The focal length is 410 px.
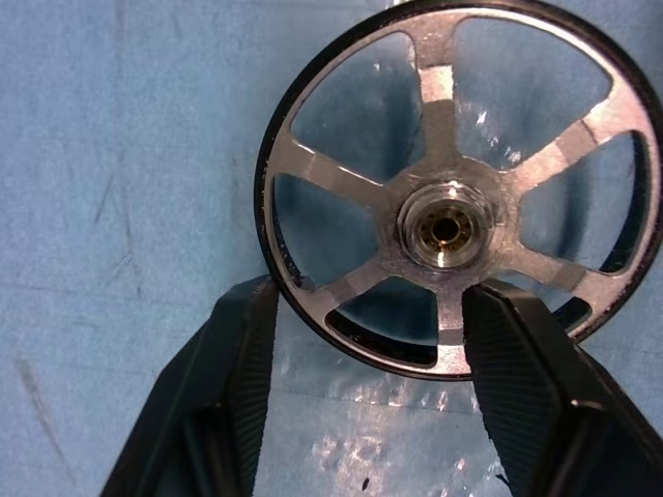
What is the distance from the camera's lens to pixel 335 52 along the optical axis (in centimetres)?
9.0

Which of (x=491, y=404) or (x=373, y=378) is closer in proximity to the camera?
(x=491, y=404)

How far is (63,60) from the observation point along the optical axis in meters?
0.117

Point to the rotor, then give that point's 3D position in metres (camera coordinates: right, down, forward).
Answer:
(440, 222), at (0.025, -0.007, 0.093)

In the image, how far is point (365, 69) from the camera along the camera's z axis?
10.7cm

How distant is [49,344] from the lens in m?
0.135

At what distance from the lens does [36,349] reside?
135 mm

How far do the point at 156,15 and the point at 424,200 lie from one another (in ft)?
0.298

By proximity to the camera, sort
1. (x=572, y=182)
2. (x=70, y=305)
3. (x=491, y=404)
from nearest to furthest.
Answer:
(x=491, y=404), (x=572, y=182), (x=70, y=305)

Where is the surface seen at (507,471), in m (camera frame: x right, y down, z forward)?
(0.033, 0.042, 0.076)

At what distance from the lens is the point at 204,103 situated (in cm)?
11.5

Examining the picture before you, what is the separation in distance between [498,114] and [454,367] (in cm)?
6.7

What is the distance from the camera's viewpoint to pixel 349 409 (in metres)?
0.127

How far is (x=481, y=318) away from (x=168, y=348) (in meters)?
0.096

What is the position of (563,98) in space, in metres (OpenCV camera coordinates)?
(0.060, -0.040, 0.103)

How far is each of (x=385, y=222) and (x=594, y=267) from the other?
0.060m

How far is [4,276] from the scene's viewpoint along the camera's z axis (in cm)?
13.2

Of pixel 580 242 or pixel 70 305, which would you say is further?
pixel 70 305
